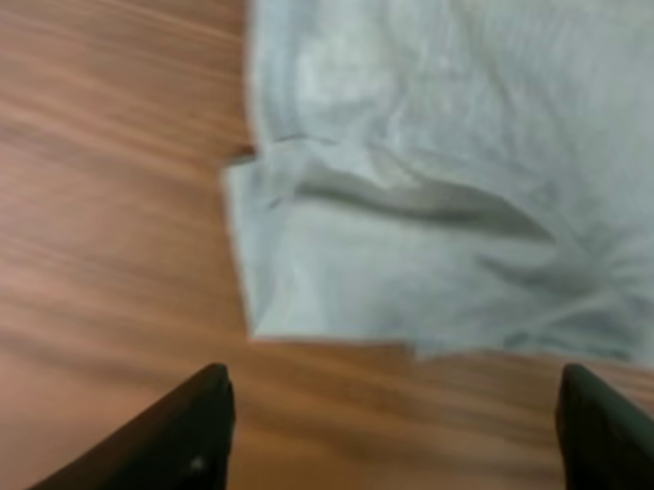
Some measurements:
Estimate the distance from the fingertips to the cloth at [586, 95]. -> Approx. 0.160 meters.
